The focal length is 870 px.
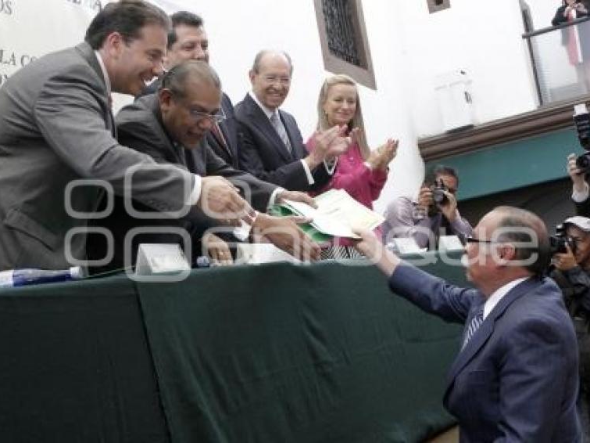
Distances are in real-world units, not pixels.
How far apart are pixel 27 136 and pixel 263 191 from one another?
3.00 feet

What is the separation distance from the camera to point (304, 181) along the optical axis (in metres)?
3.51

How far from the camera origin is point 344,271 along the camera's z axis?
3.16 metres

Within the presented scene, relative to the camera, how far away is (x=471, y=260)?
8.93ft

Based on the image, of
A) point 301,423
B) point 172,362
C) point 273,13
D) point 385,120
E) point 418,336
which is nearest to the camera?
point 172,362

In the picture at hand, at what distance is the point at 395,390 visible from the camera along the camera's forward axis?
342cm

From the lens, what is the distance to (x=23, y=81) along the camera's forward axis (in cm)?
233

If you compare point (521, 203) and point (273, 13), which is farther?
point (521, 203)

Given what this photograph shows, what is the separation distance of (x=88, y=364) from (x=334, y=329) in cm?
127

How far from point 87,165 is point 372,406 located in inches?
58.7

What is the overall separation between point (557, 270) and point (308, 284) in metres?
2.22

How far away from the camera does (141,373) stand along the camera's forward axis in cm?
204

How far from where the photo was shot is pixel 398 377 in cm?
347

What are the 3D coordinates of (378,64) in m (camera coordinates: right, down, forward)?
(0.97, -1.82, 10.10)

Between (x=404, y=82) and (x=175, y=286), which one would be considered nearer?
(x=175, y=286)

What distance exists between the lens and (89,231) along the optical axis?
2552 millimetres

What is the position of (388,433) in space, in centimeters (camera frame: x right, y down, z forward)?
(35, 78, 322)

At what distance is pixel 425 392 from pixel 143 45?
6.50 feet

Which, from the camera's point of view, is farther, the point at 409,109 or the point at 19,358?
the point at 409,109

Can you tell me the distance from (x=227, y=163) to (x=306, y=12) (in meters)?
5.05

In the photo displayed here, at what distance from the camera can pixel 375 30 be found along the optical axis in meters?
10.2

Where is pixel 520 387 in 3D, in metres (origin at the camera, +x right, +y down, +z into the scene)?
(0.59, 0.43, 2.28)

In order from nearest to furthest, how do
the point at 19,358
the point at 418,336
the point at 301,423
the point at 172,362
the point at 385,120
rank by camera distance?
the point at 19,358 < the point at 172,362 < the point at 301,423 < the point at 418,336 < the point at 385,120
